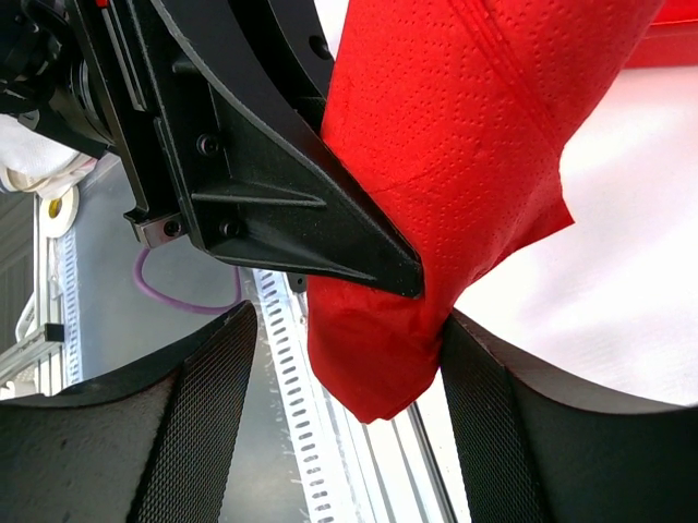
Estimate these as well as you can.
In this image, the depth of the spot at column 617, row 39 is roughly 3 in.
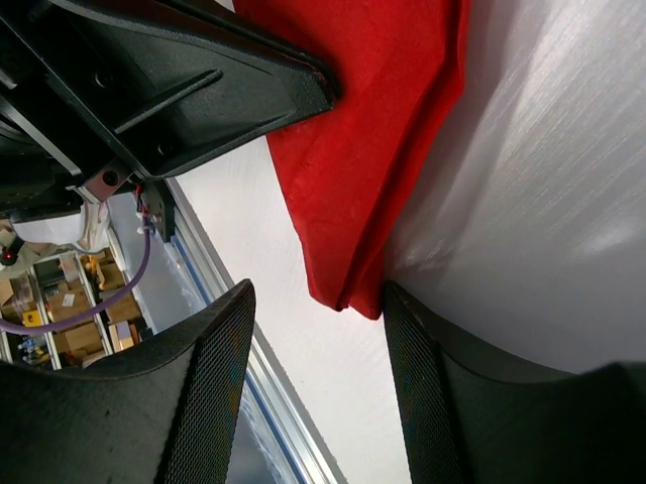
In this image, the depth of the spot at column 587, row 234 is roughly 3 in.
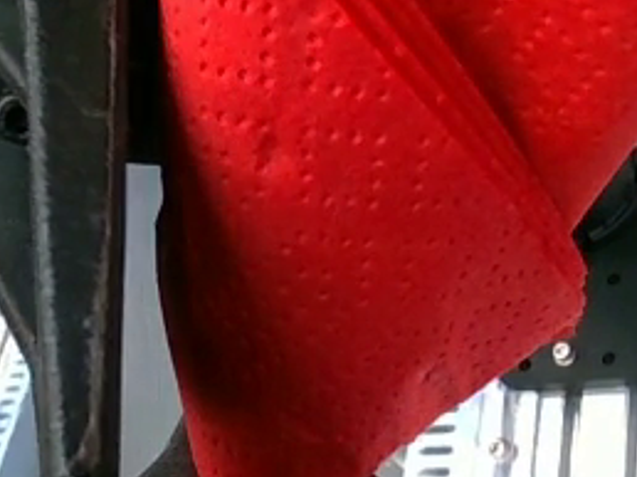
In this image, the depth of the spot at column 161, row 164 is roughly 3 in.
